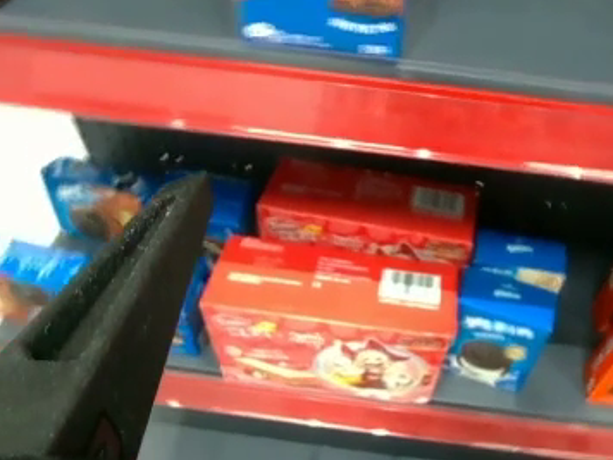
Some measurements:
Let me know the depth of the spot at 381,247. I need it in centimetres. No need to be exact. It's about 59 centimetres away.
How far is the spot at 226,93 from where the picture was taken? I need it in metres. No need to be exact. I'd say 0.33 metres.
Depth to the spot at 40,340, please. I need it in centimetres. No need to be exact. Approximately 9 centimetres.
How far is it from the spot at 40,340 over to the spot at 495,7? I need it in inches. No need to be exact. Around 14 inches.
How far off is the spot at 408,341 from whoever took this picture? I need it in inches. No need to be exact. Estimated at 20 inches.
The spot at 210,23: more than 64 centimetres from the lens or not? No.
